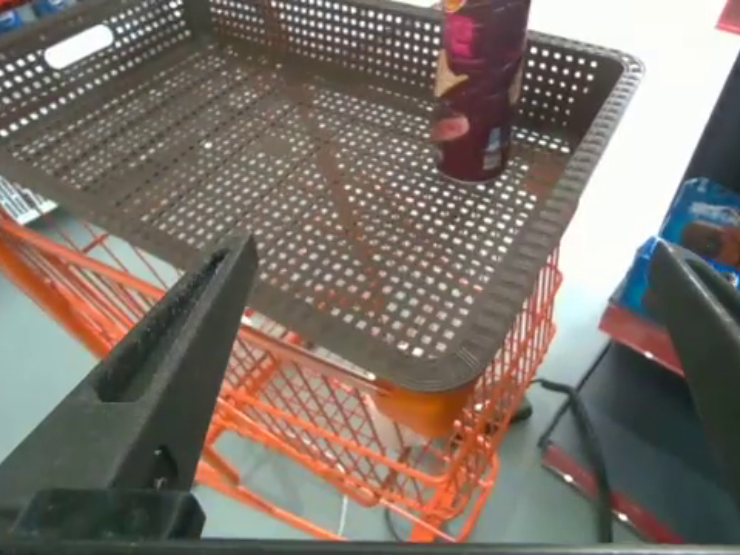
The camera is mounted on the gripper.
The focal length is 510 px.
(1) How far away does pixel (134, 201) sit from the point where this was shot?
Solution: 44.5 cm
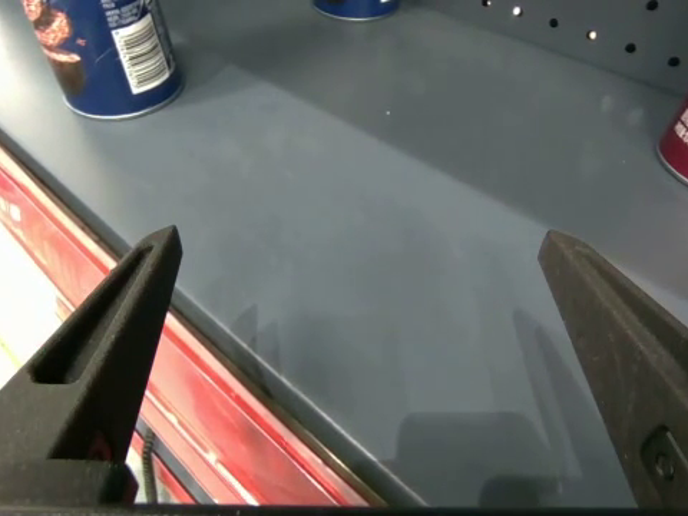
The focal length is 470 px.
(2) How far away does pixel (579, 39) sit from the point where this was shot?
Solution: 35.6 cm
